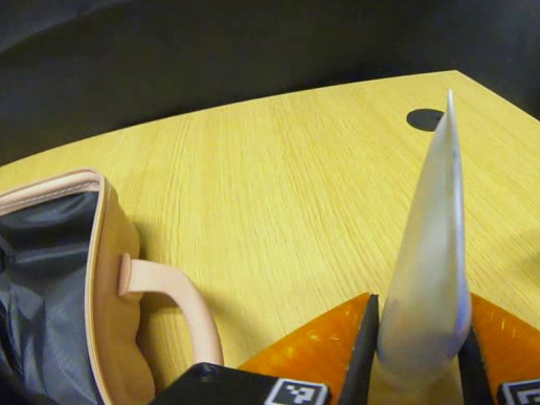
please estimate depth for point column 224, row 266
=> 0.249 metres
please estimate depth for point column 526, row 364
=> 0.067 metres
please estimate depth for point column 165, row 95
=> 0.404 metres
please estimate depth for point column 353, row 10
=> 0.340 metres
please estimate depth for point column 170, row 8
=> 0.319 metres
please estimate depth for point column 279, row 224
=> 0.266 metres
